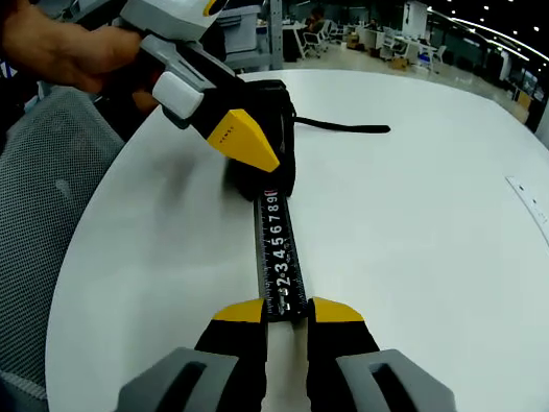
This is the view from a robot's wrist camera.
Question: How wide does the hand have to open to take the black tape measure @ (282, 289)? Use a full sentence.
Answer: The real-world width of the black tape measure @ (282, 289) is close to 2.4 centimeters.

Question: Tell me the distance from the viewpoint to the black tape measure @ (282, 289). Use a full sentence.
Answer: The range from the camera to the black tape measure @ (282, 289) is 11.5 centimeters.

